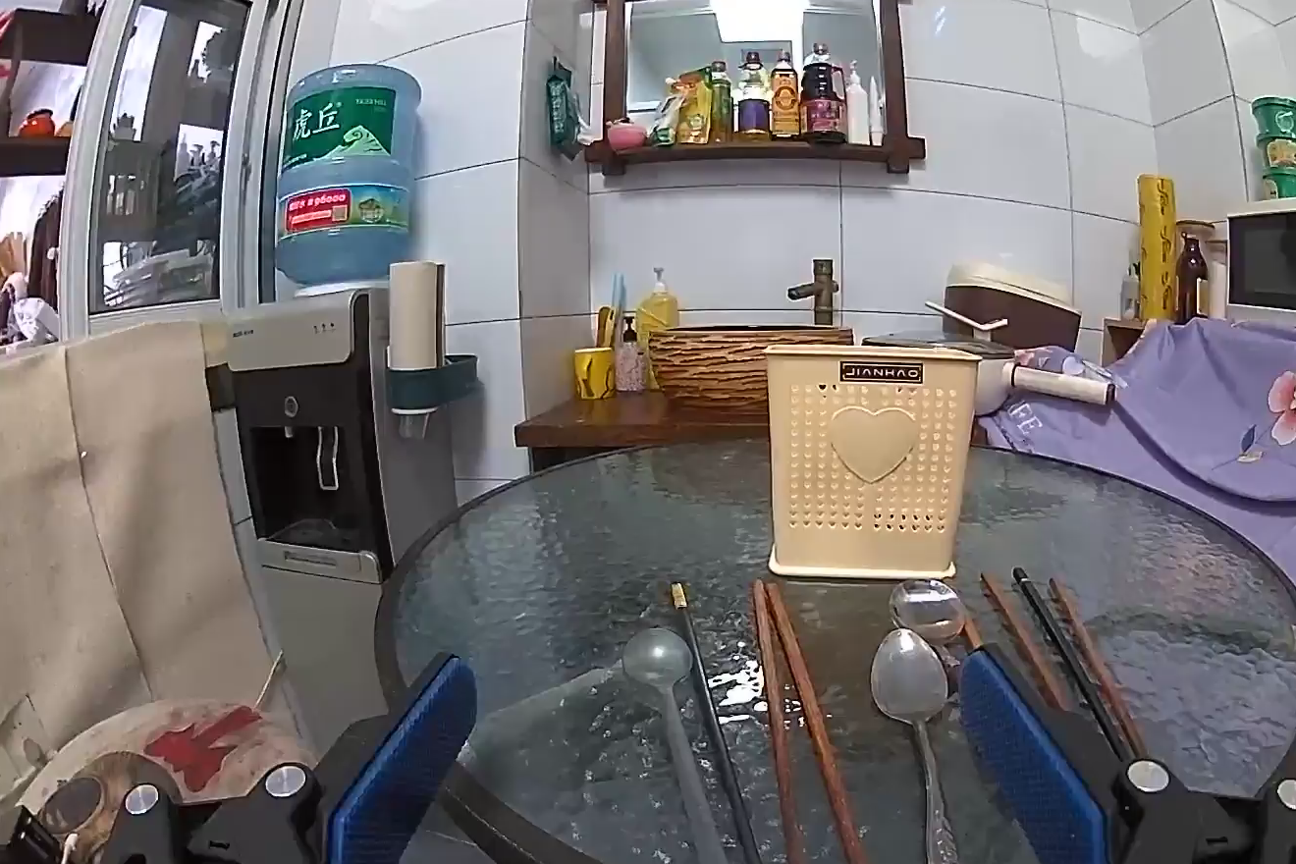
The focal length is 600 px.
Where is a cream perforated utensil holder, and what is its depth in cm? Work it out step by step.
Pixel: (870, 428)
Opposite edges: (771, 459), (965, 464)
Span in pixels = √((965 − 771)² + (464 − 459)²) = 194 px
Real span ≈ 13.1 cm
Distance = focal length × real span ÷ span in pixels = 600 × 13.1 ÷ 194 = 40.5 cm
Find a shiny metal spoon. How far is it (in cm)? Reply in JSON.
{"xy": [908, 676], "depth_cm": 26.5}
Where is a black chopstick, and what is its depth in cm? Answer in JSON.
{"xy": [679, 597], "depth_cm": 38.2}
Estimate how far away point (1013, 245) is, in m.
1.250
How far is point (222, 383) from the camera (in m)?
0.773
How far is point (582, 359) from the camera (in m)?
1.238
